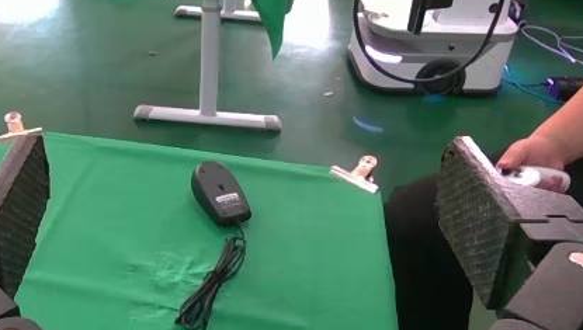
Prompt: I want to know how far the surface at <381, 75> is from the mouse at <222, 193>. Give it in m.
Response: About 1.63 m.

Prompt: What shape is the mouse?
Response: The mouse is a rounded, elongated oval.

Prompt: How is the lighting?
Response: The scene is brightly lit, with glare reflecting off the floor at the top.

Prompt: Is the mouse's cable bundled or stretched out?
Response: Bundled up

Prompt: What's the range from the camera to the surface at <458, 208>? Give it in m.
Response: About 0.15 m.

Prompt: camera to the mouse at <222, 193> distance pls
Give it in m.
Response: About 0.82 m.

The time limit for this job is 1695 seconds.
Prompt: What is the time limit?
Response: The time limit is 1695 seconds.

